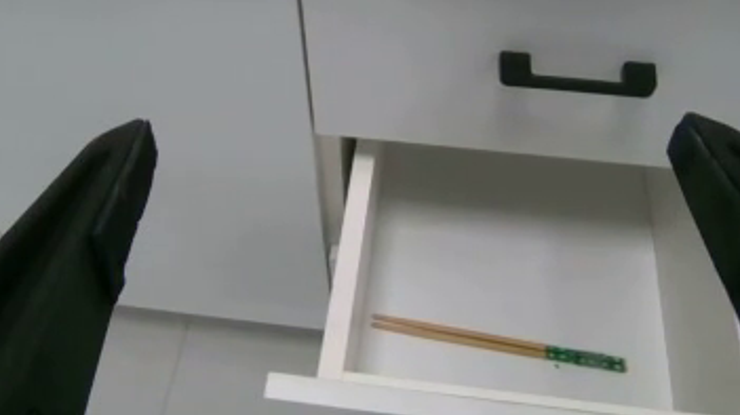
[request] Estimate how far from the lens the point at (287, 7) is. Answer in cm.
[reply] About 40 cm
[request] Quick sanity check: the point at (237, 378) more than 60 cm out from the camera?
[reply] Yes
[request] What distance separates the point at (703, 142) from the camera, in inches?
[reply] About 5 in
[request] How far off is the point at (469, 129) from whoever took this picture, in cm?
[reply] About 49 cm
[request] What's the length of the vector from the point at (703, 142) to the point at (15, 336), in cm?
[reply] About 12 cm
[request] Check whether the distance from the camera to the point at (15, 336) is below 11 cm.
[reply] Yes
